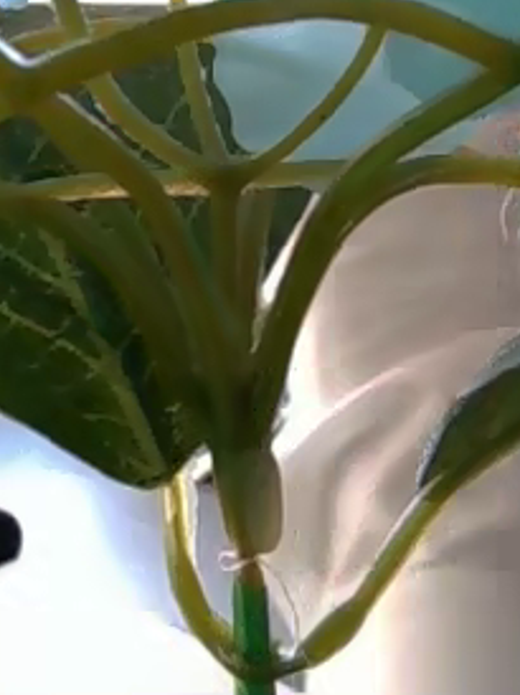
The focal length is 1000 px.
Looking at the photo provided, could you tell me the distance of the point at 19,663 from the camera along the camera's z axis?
902 millimetres

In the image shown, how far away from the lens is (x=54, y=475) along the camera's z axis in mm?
3171

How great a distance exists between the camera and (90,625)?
92.7 cm

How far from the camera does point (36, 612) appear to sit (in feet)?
3.199
